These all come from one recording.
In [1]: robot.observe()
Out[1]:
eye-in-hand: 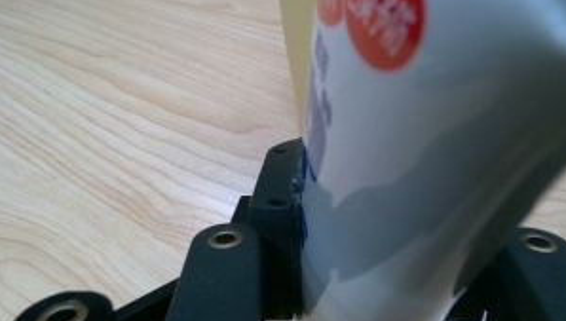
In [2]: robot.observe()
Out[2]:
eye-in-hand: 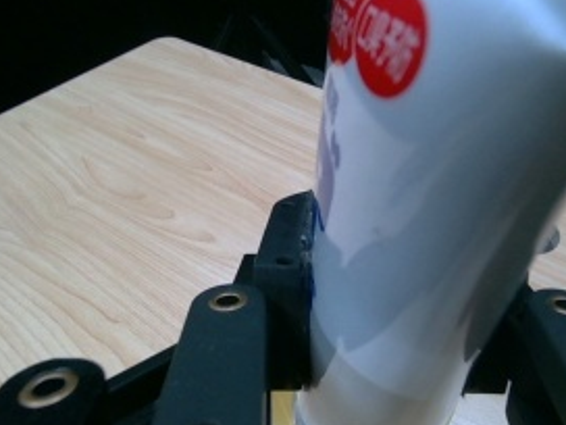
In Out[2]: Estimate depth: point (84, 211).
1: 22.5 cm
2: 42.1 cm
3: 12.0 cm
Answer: 2: 42.1 cm
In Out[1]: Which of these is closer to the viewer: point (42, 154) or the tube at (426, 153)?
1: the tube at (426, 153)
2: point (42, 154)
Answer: 1: the tube at (426, 153)
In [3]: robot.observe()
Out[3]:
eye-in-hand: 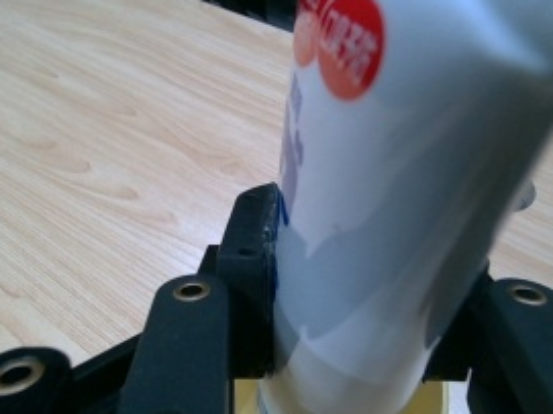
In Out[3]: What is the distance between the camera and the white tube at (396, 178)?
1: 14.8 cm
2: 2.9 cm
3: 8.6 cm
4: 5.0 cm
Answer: 4: 5.0 cm
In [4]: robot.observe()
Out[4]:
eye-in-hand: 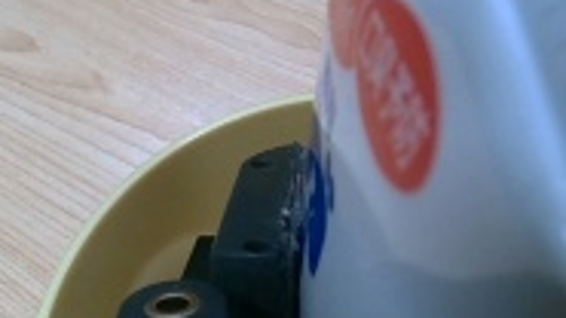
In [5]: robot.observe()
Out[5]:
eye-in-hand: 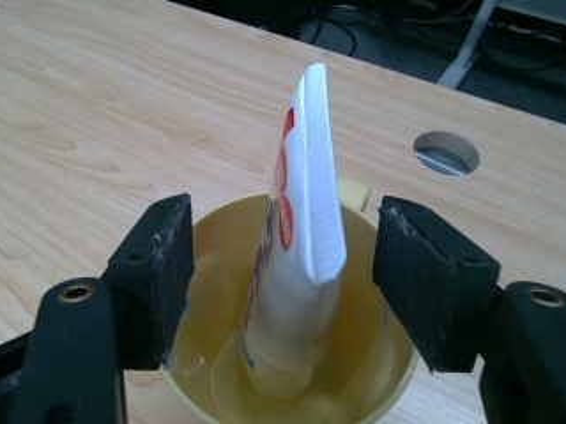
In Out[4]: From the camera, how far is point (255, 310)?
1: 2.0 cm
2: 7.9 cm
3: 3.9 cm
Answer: 2: 7.9 cm
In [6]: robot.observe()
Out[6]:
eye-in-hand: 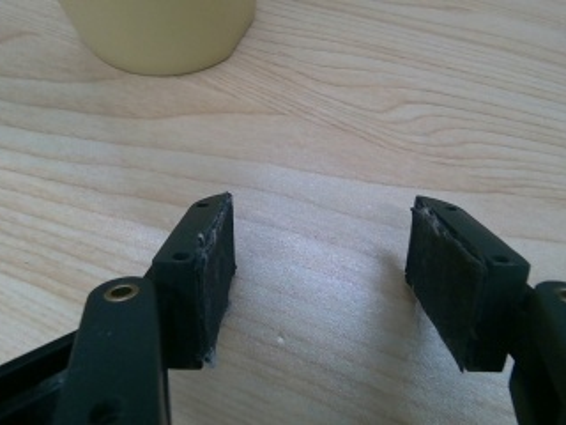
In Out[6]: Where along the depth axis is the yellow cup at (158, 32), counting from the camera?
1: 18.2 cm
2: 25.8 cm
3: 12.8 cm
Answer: 3: 12.8 cm
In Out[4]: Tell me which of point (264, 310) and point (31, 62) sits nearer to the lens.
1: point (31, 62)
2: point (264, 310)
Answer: 2: point (264, 310)
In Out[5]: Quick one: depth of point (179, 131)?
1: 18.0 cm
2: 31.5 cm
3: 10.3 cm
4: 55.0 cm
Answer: 2: 31.5 cm
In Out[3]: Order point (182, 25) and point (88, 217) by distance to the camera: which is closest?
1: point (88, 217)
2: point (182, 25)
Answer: 1: point (88, 217)
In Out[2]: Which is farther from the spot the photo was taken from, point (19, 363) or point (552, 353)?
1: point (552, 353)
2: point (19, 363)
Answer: 2: point (19, 363)
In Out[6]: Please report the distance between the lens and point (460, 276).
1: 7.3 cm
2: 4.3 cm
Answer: 1: 7.3 cm
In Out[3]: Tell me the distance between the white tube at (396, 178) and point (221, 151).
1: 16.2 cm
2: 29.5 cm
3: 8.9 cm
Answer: 2: 29.5 cm
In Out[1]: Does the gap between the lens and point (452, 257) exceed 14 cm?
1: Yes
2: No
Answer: 2: No
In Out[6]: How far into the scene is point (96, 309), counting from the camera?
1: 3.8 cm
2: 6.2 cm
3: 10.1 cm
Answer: 2: 6.2 cm
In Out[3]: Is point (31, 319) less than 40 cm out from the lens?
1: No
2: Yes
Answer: 2: Yes
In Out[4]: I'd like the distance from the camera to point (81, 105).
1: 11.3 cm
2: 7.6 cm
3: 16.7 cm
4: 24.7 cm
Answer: 4: 24.7 cm
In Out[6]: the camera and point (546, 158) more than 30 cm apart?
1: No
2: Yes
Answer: 1: No
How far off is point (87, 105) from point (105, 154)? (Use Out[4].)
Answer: 2.4 cm
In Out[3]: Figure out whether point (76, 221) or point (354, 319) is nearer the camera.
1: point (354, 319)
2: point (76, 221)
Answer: 1: point (354, 319)
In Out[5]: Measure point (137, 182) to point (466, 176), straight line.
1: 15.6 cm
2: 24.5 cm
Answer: 2: 24.5 cm
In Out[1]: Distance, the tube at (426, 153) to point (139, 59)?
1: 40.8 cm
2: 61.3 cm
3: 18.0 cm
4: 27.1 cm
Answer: 4: 27.1 cm
